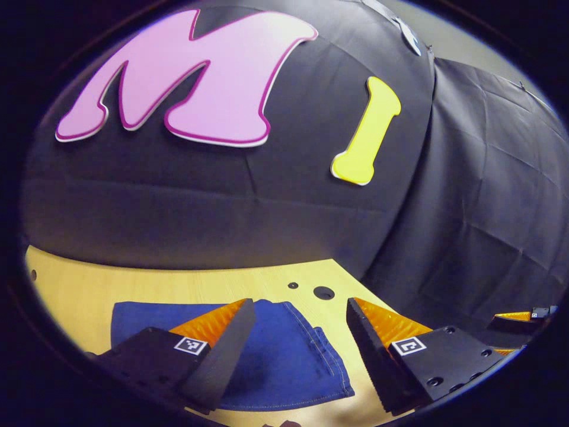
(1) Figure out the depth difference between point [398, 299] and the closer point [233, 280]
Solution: 7.3 in.
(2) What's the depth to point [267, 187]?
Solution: 12.8 in.
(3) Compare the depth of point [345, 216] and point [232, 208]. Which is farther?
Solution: Point [345, 216].
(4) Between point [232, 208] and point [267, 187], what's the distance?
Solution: 2.9 in.
